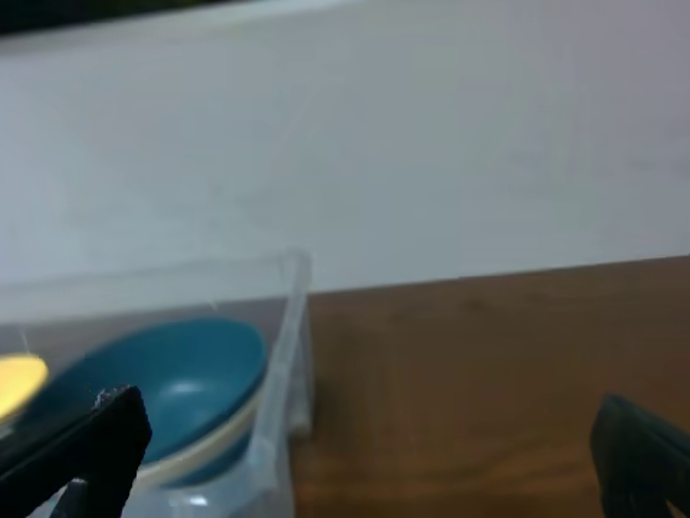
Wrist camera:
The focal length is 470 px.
In the actual world, the surface at (199, 318) is how far from the surface at (516, 184)? Round it. Tell me briefly.
Roughly 40cm in a straight line.
the depth at the surface at (199, 318)? Round it. Tell me briefly.
39cm or so.
What's the camera depth reading for the surface at (250, 334)? Round it. Tell me briefly.
Around 37cm.
